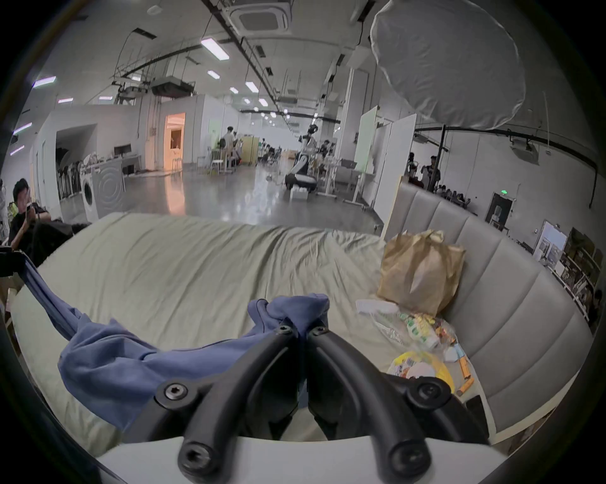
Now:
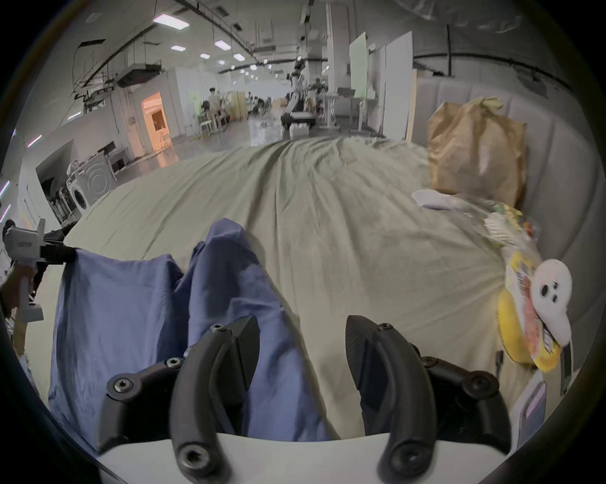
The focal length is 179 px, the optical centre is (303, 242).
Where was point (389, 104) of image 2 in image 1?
[383, 181]
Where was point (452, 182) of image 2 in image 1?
[391, 294]
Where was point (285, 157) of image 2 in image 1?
[278, 250]
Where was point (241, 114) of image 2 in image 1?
[251, 159]
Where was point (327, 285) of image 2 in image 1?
hidden
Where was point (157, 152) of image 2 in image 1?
[167, 173]
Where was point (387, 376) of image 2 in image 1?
on the gripper
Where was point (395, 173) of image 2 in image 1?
[351, 280]
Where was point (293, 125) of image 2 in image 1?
[294, 187]
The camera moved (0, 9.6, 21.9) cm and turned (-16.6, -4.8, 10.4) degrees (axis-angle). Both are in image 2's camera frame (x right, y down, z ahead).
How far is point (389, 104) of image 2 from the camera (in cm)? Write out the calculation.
Same point in image 1: (383, 181)
Lens distortion: too large to triangulate
Estimated depth ≈ 206.3 cm
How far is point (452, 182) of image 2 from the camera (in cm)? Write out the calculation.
Same point in image 1: (391, 294)
Lens distortion: too large to triangulate
Estimated depth ≈ 30.1 cm
